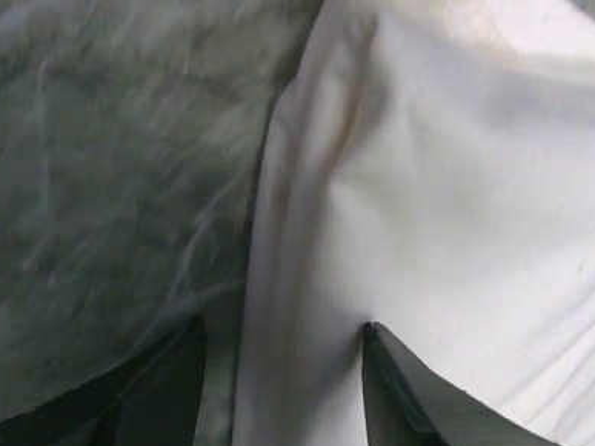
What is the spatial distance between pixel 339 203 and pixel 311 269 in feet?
0.06

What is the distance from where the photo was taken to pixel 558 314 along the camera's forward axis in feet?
0.61

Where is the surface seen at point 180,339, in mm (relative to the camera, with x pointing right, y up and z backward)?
(-25, -25, -126)

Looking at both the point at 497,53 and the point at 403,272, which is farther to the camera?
the point at 497,53

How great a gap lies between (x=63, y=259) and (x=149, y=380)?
0.04 metres

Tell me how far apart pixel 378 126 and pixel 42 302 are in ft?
0.26

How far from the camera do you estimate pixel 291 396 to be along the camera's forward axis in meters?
0.14

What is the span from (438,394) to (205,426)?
9.0 centimetres

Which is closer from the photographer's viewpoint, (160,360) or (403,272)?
(160,360)

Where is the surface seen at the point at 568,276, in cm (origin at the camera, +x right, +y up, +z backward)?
(8.0, -1.6, -17.6)

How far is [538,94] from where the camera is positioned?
145 millimetres

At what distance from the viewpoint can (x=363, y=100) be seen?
0.373ft

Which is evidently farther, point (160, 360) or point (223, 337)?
point (223, 337)

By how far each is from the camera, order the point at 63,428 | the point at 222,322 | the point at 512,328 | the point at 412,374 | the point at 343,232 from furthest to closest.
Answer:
the point at 512,328
the point at 222,322
the point at 343,232
the point at 412,374
the point at 63,428

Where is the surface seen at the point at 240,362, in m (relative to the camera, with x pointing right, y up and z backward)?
(-0.015, -0.038, -0.161)

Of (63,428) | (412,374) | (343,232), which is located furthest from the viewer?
(343,232)

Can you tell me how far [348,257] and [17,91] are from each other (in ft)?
0.23

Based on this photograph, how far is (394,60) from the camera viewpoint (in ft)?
0.36

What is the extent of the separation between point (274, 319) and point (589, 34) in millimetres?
135

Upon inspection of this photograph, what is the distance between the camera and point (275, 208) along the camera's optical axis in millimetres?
141

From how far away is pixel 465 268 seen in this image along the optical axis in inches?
6.01

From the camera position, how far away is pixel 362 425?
0.522 ft

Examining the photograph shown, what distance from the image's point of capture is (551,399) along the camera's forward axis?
0.23 m
